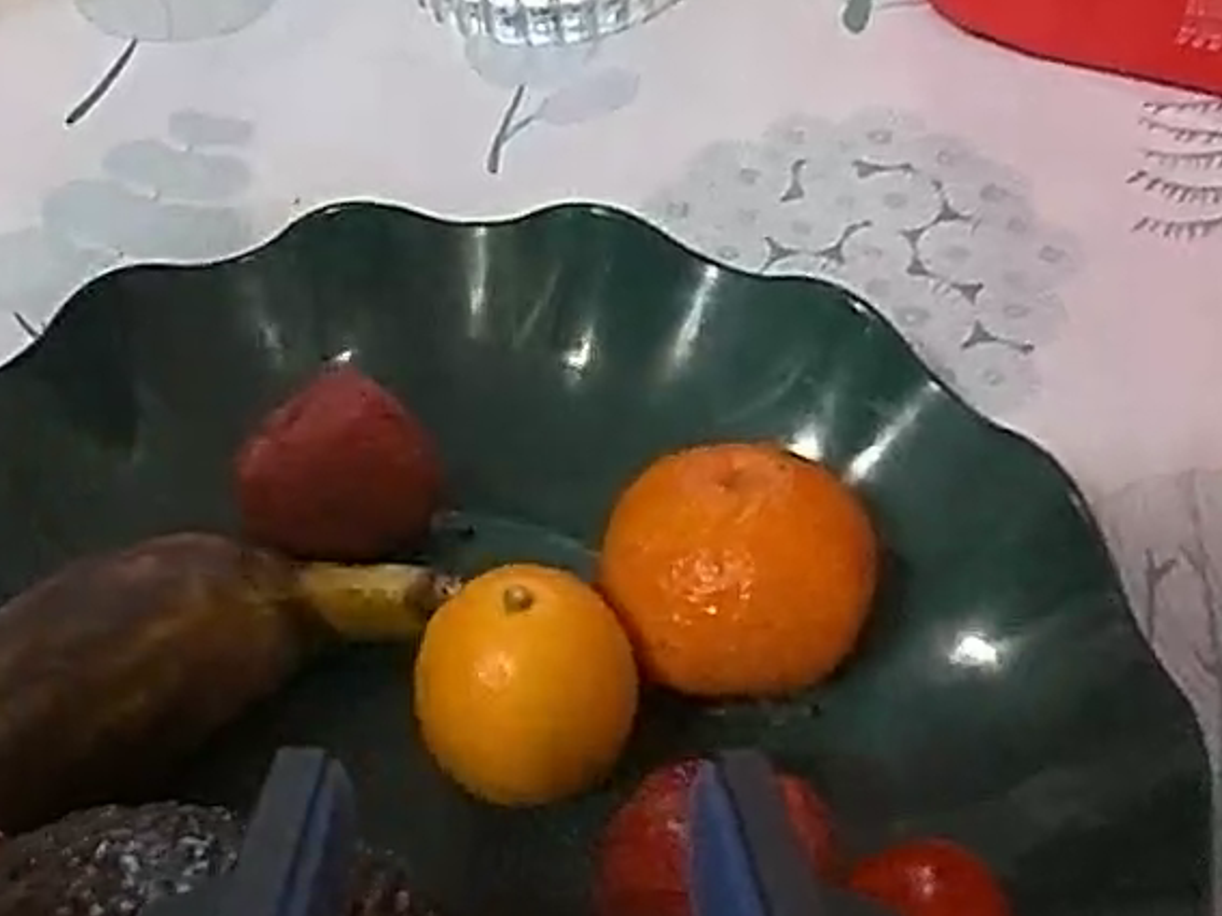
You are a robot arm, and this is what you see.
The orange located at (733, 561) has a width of 39 mm.
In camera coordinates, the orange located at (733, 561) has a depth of 180 mm.
